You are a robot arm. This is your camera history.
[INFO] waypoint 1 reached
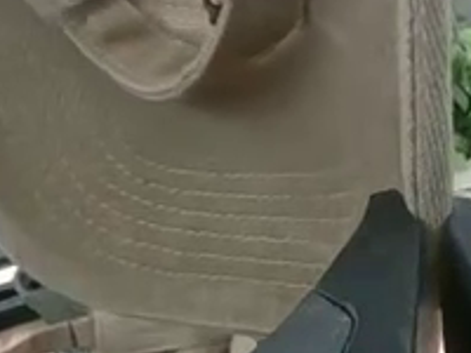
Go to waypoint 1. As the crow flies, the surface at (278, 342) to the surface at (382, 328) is 0.4 inches.
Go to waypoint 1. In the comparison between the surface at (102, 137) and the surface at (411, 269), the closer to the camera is the surface at (411, 269).
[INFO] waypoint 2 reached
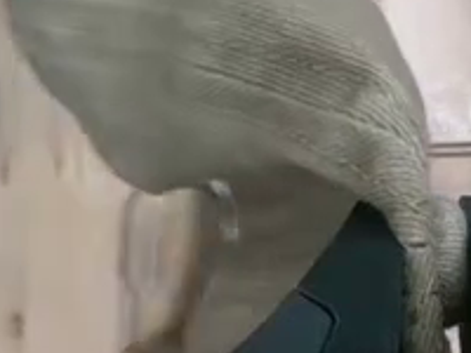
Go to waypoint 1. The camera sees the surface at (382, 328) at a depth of 2.7 inches.
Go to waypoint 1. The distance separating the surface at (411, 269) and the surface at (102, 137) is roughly 4.6 inches.
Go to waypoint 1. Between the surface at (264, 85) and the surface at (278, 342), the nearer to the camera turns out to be the surface at (278, 342).
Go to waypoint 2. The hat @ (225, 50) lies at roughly 4.5 inches from the camera.
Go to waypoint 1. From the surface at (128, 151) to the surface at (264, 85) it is 1.5 inches.
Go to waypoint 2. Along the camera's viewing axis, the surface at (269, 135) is 4.5 inches out.
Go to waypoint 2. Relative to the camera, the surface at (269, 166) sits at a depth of 4.6 inches.
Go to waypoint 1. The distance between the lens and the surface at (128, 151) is 7.2 inches.
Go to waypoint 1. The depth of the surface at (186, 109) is 6.9 inches.
